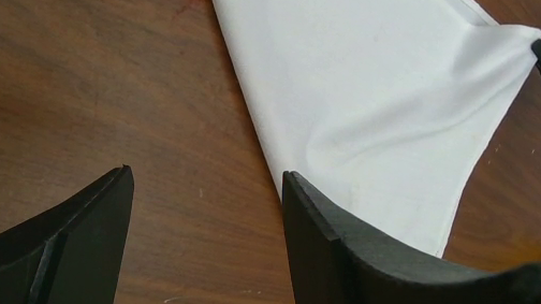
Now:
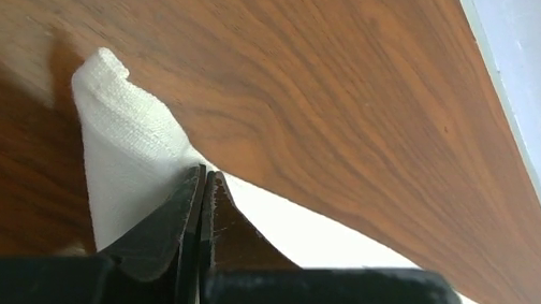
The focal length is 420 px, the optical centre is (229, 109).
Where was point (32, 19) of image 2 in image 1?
out of view
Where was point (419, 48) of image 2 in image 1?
out of view
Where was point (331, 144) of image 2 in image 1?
out of view
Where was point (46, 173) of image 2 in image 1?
out of view
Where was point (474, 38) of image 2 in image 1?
out of view
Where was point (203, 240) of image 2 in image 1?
on the gripper
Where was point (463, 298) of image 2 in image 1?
[473, 1]
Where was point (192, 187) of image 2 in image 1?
on the gripper
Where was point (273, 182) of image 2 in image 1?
out of view
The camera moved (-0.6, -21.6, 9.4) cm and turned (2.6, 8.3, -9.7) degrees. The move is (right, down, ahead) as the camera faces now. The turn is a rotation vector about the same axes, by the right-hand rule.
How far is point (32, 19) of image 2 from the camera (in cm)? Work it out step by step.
Same point in image 1: out of view, so can't triangulate
Depth by eye: about 11.0 cm
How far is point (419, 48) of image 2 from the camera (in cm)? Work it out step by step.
Same point in image 1: out of view, so can't triangulate
Depth by eye: about 23.0 cm
